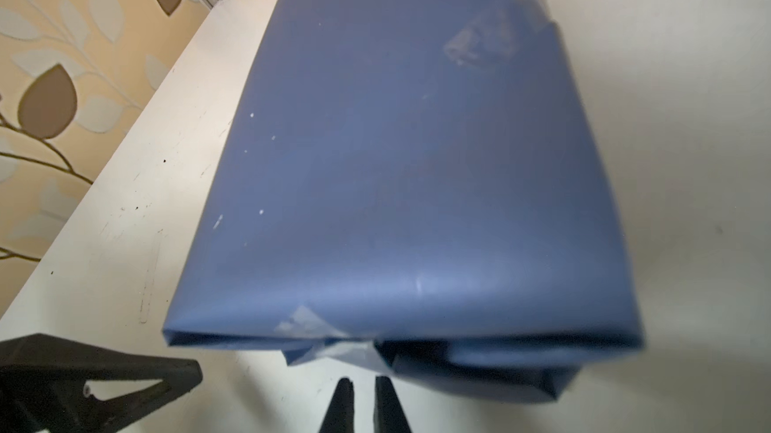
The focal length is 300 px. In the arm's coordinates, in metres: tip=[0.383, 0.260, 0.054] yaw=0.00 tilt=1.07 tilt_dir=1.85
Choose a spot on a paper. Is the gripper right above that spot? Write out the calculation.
Paper: at (398, 173)
Spot straight below the gripper: (407, 398)
Offset right in the picture ≈ 0.030 m (as if seen from straight overhead; perspective puts the point's pixel left of the landing spot)
Offset up in the picture ≈ 0.045 m
Picture right, in the arm's axes = (cos(yaw), sin(yaw)) = (cos(0.00), sin(0.00)) = (1.000, 0.000)
Picture up, in the arm's axes = (-sin(yaw), cos(yaw)) = (0.000, 1.000)
Move = offset right × picture right + offset up × picture up = 0.030 × (1.000, 0.000) + 0.045 × (0.000, 1.000) = (0.030, 0.045) m
Target = tip + move = (0.383, 0.260) + (0.030, 0.045) = (0.413, 0.305) m
Distance to move = √(0.030² + 0.045²) = 0.054 m
Lined up (within 0.02 m)? 0.054 ≥ 0.02, so no
